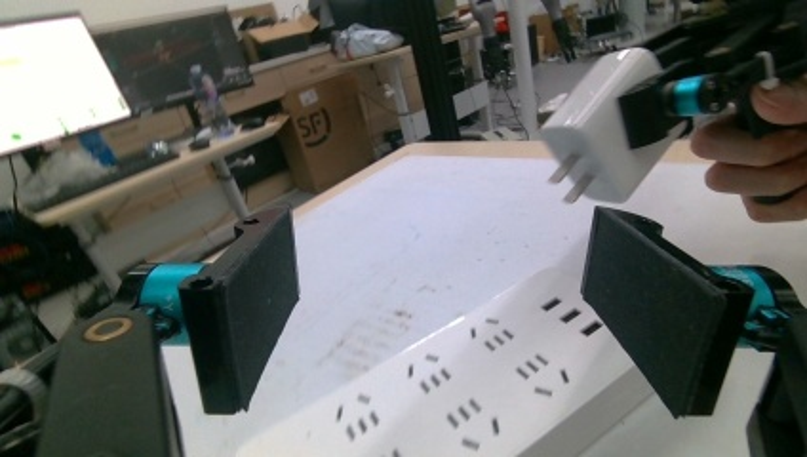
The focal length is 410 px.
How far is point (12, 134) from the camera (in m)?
1.270
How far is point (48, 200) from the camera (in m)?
1.222
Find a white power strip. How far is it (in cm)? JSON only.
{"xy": [516, 385], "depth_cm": 19.7}
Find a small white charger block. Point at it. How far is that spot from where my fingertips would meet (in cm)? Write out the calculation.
Where the fingertips would meet: pixel (439, 255), depth: about 11.4 cm
Small white charger block: pixel (606, 166), depth: about 17.0 cm
Forward = object depth - fingertip depth = 17.0 - 11.4 = 5.6 cm
Right of the fingertips: about 7.4 cm
Down from the fingertips: about -3.3 cm
Distance = sqrt(forward^2 + right^2 + down^2) = sqrt(5.6^2 + 7.4^2 + (-3.3)^2) = 9.8 cm
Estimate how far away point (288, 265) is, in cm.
9.9
